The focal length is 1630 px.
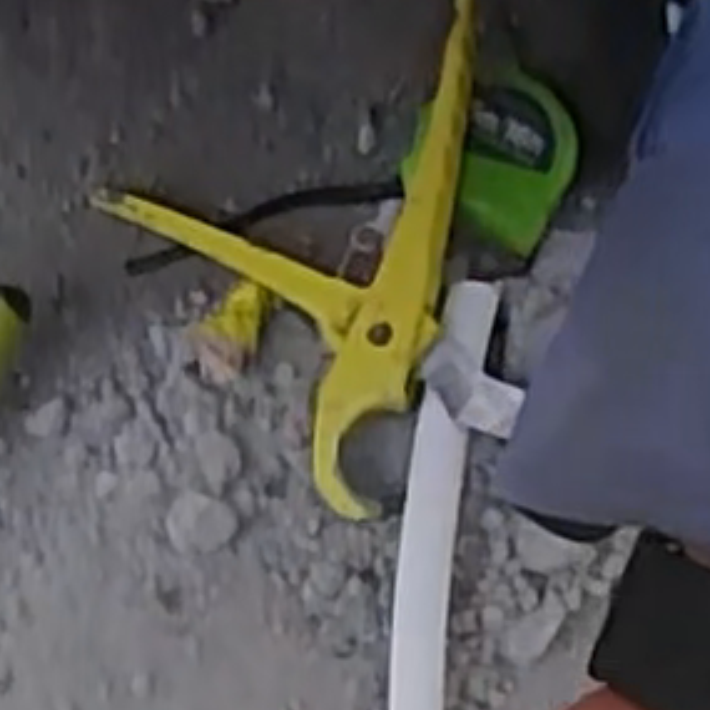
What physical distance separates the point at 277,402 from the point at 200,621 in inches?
3.52

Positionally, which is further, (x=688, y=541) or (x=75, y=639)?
(x=75, y=639)

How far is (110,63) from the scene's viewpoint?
0.689m

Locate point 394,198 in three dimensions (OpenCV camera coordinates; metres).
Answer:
(0.016, -0.064, 0.667)

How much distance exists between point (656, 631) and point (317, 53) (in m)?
0.482

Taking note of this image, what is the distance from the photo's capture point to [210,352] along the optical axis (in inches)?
24.72

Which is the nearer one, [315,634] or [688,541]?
[688,541]

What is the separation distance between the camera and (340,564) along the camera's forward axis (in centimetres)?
62.2

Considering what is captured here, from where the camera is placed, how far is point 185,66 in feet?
2.256

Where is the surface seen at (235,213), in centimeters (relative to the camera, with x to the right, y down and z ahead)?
(-4.9, -5.8, 66.9)

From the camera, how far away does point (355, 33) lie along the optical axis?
2.280ft

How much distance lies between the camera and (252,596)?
0.622 m

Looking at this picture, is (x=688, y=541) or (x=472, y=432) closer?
(x=688, y=541)

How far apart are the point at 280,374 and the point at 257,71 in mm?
136

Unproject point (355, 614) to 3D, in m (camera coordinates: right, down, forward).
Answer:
(0.000, 0.099, 0.619)

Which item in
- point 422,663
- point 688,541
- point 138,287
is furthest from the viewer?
point 138,287

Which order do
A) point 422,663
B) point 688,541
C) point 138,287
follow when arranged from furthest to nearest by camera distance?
point 138,287 → point 422,663 → point 688,541

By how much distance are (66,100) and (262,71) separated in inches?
3.29

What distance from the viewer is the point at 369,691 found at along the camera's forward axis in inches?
24.15

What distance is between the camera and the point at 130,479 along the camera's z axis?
2.069ft

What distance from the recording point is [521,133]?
2.107 feet

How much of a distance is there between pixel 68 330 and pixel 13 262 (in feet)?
0.122

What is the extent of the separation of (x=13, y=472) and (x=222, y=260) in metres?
0.117
